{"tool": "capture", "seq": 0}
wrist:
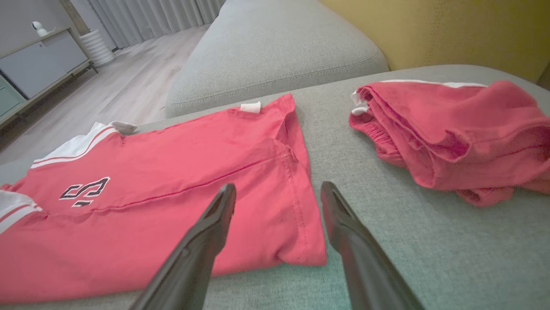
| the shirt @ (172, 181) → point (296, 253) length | 13.6 centimeters |
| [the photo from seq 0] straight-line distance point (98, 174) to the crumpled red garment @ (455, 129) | 33.9 centimeters |
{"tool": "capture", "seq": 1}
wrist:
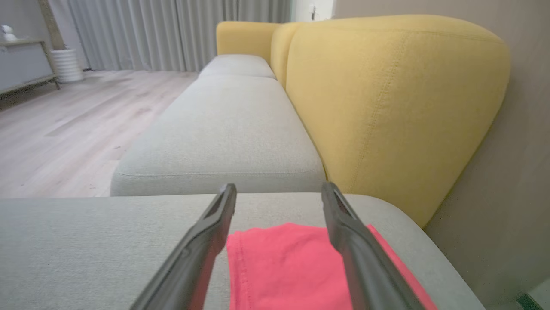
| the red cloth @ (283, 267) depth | 20.5 centimeters |
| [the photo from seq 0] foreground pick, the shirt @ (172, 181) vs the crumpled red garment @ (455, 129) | the crumpled red garment |
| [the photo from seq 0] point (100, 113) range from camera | 146.6 centimeters |
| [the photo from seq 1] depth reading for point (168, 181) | 49.3 centimeters |
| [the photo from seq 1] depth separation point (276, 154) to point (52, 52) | 160.2 centimeters |
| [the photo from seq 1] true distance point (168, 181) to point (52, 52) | 306.1 centimeters |
